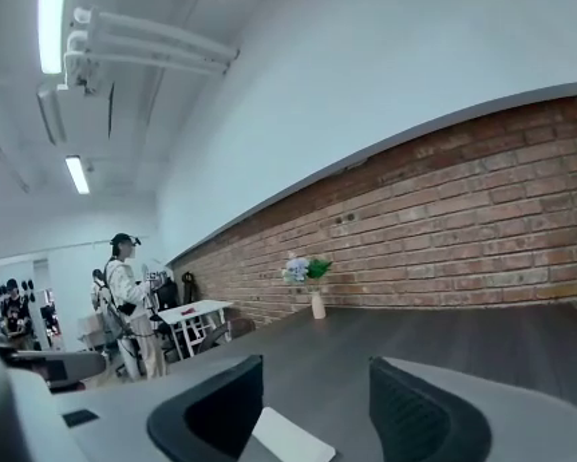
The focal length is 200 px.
The distance between the lens and the spot at (403, 153) is 72.9 centimetres.
Relative to the camera, the case located at (291, 443) sits at a depth of 20.9 centimetres.
Of the spot at (494, 235) and the spot at (193, 244), the shallower in depth is the spot at (494, 235).
The camera is separated from the spot at (240, 81) by 138.1 centimetres.
